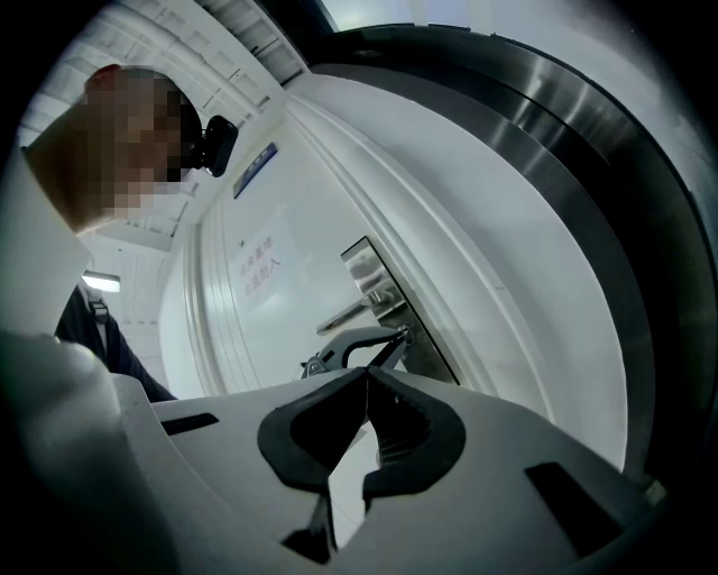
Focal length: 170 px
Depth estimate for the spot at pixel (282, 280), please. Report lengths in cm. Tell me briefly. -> The spot at pixel (282, 280) lies at roughly 41.3 cm from the camera.
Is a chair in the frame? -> no
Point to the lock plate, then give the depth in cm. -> (376, 285), 31.0 cm
